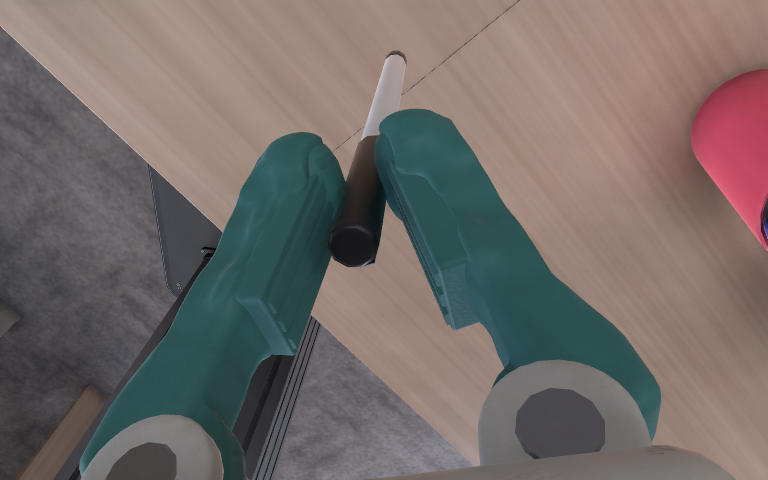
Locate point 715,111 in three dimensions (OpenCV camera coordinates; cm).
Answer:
(18.6, -7.2, 33.0)

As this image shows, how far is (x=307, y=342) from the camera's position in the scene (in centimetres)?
94.5

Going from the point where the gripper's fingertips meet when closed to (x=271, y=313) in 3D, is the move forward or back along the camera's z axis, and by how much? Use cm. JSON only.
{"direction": "back", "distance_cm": 2.9}

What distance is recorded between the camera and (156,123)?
0.392 m

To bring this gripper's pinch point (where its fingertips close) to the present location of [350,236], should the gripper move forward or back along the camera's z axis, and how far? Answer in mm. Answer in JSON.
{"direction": "back", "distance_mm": 24}

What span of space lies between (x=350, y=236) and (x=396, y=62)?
0.122 meters

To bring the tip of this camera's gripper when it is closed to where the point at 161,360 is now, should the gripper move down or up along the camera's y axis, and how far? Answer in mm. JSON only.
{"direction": "down", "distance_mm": 33}

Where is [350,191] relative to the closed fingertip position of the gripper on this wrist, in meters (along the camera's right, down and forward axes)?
(-0.002, 0.006, -0.013)

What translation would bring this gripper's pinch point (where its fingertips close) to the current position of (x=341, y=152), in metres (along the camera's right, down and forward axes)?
(-0.024, -0.042, 0.266)

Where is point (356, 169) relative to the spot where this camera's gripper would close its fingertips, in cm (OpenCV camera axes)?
(-0.1, 0.1, -0.3)

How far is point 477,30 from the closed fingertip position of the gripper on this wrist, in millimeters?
248

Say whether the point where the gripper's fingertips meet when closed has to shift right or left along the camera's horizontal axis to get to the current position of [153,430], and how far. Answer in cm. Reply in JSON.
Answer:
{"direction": "left", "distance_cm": 2.5}

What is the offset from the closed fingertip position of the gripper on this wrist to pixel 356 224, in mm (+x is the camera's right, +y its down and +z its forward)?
(0, 13, -25)

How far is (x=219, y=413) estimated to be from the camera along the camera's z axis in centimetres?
8.6

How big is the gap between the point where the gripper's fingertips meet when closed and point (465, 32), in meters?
0.248

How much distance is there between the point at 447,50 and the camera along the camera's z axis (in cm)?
34.7

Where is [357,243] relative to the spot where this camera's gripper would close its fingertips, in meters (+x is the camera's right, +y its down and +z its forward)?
(0.000, 0.016, -0.023)

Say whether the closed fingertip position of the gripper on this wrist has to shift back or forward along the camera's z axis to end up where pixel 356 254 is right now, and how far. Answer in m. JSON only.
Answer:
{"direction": "back", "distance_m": 0.022}
